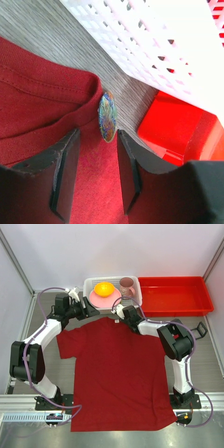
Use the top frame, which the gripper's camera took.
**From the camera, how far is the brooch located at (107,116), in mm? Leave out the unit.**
150

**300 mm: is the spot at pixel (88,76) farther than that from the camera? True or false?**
False

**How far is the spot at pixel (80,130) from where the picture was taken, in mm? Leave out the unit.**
142

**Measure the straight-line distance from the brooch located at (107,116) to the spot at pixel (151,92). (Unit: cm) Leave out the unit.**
7.6

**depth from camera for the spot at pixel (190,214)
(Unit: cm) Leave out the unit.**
3.6

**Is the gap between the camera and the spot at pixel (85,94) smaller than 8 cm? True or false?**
False

